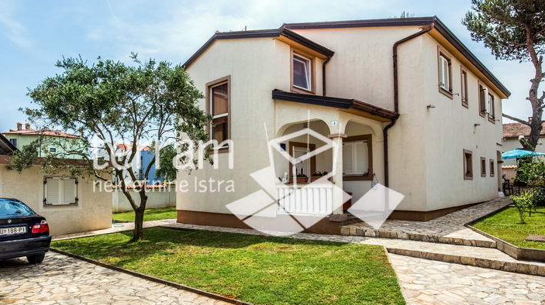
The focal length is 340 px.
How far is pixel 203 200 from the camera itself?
1374cm

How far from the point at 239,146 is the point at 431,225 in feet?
22.2

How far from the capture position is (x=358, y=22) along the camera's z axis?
13715mm

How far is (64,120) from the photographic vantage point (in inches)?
360

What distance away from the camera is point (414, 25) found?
1266cm

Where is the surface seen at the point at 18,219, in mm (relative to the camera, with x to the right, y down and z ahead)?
(-5302, 1394, 6704)

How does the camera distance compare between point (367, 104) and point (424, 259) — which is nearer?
point (424, 259)

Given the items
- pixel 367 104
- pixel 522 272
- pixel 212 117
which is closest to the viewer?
pixel 522 272

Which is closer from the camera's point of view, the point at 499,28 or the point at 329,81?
the point at 329,81

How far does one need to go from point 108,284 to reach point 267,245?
4.20 metres

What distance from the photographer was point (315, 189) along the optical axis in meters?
10.6

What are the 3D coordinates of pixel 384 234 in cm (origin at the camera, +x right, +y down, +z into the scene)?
(306, 227, 961)

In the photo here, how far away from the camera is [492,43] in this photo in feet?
77.7

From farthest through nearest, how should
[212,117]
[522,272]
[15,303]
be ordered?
[212,117], [522,272], [15,303]

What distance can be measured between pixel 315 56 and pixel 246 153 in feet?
15.8

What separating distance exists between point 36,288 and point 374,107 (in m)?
10.0

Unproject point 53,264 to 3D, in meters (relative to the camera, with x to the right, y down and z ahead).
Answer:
(-5.14, 2.62, 7.53)

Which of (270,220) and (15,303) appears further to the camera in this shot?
(270,220)

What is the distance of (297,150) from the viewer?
12.9 m

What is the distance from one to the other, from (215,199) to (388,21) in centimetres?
920

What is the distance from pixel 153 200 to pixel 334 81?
14.7 meters

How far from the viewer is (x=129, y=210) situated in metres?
20.9

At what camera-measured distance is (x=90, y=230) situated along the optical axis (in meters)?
12.7
